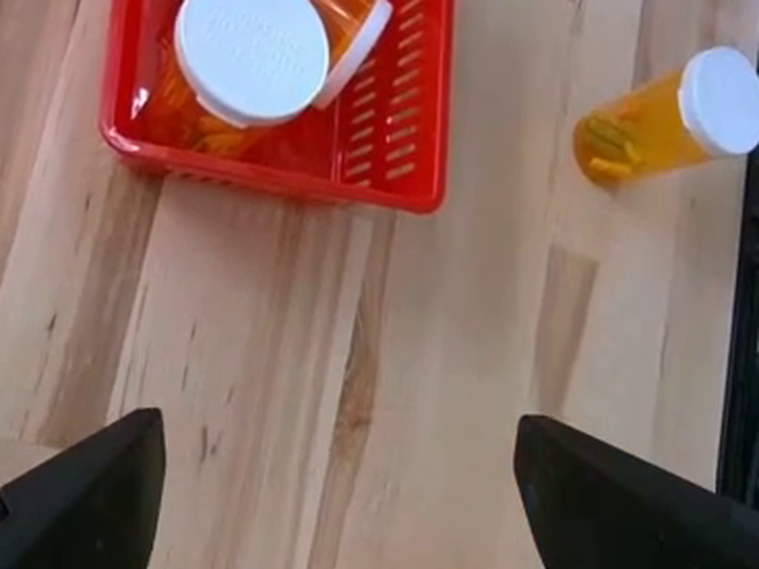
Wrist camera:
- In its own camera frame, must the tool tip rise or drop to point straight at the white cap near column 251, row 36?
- Up.
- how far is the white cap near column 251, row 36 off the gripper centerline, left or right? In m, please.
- Left 0.022 m.
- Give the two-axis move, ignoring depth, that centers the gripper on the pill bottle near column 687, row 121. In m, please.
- Right 0.152 m; up 0.044 m.
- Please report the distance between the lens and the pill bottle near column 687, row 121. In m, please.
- About 0.272 m.
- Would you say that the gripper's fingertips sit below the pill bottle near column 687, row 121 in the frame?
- Yes.
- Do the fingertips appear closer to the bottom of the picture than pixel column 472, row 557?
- No.
